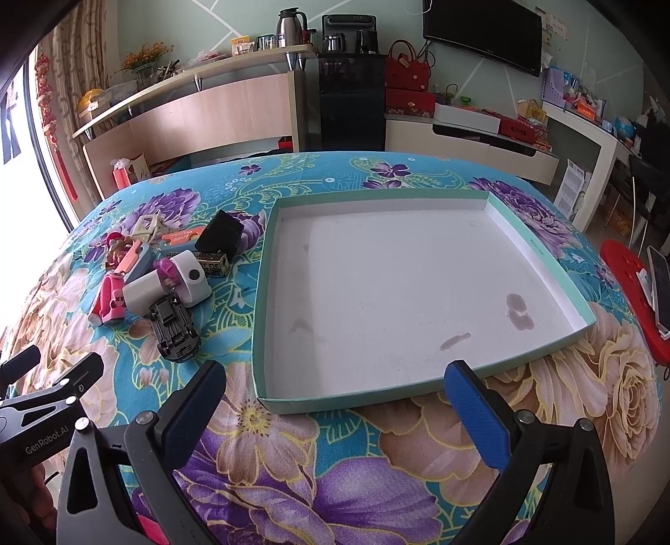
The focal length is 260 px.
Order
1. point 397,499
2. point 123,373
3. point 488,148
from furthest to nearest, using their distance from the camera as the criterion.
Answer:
point 488,148, point 123,373, point 397,499

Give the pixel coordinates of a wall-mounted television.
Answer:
[482,32]

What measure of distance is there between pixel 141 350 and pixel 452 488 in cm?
26.6

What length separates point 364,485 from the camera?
118 millimetres

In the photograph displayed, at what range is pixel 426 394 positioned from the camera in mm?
158

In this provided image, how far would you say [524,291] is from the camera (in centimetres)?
20.9

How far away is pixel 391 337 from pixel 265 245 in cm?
13.9

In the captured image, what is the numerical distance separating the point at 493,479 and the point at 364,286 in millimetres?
187

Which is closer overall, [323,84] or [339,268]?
[339,268]

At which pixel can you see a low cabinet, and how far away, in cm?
(469, 138), 114.5 cm

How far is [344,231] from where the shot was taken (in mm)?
281

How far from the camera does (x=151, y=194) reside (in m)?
0.410

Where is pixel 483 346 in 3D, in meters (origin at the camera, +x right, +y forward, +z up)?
(0.119, 0.175, -0.046)

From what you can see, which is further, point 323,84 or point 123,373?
point 323,84

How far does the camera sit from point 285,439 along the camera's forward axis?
0.140m

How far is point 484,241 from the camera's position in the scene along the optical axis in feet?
0.864

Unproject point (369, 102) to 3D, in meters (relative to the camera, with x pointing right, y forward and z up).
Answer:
(0.174, 1.019, 0.915)

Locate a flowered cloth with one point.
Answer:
[335, 481]

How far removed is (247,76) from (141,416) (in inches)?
70.85

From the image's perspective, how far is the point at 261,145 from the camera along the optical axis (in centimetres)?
144.6
